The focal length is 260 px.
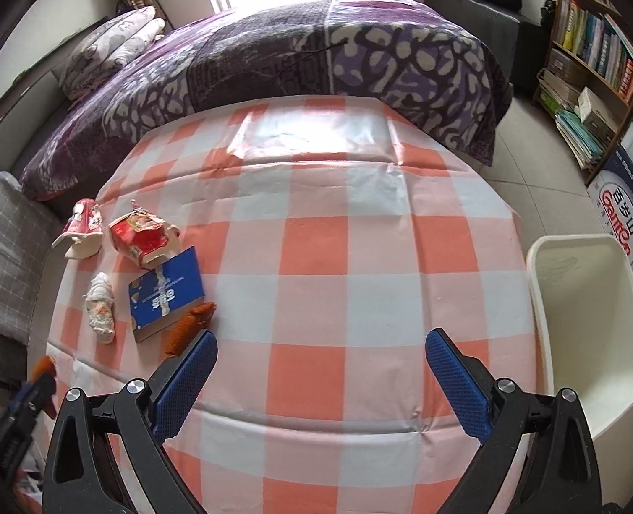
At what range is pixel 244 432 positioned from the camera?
159 mm

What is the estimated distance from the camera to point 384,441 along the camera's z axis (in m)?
0.14

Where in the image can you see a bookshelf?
(592, 58)

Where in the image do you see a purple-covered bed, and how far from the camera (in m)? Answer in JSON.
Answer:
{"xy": [323, 50], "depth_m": 0.314}

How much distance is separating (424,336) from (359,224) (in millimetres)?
108

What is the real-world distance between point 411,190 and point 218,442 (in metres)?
0.28

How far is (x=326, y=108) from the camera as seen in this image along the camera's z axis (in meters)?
0.31

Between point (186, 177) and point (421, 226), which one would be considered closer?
point (421, 226)

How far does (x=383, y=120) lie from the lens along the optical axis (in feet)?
0.97

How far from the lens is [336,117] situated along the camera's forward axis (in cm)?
30.0

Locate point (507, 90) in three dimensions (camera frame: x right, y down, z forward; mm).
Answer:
(356, -317, 308)

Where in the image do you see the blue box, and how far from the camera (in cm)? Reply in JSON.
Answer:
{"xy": [168, 293], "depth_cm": 20.2}

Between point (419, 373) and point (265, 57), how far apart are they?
1.546ft

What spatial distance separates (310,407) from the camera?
16.3cm

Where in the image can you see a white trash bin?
[592,335]

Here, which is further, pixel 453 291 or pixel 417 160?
pixel 417 160

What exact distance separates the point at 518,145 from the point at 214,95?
85.5 cm

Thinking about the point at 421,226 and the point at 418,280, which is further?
the point at 421,226

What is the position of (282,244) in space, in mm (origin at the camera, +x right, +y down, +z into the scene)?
(-30, -11, 225)

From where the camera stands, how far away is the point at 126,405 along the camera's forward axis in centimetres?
5.2

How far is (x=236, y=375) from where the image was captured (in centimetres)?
18.1
